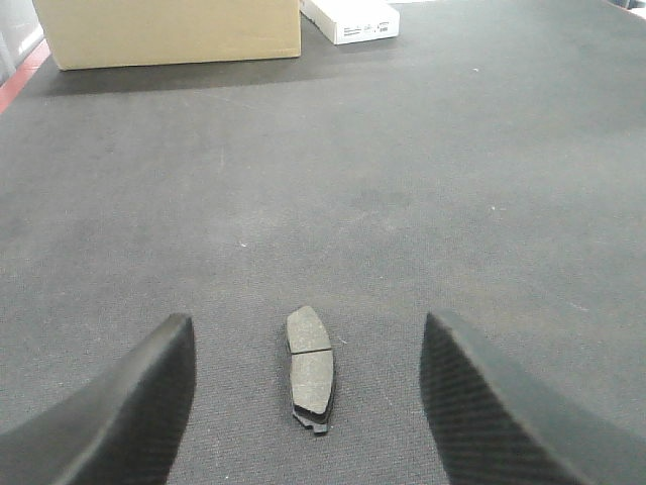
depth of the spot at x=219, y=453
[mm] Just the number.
340
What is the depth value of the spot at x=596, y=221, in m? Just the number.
0.524
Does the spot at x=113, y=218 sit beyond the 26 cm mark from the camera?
yes
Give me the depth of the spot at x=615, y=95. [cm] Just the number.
76.7
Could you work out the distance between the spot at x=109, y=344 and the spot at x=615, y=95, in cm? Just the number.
77.9
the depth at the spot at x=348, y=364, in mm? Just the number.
393
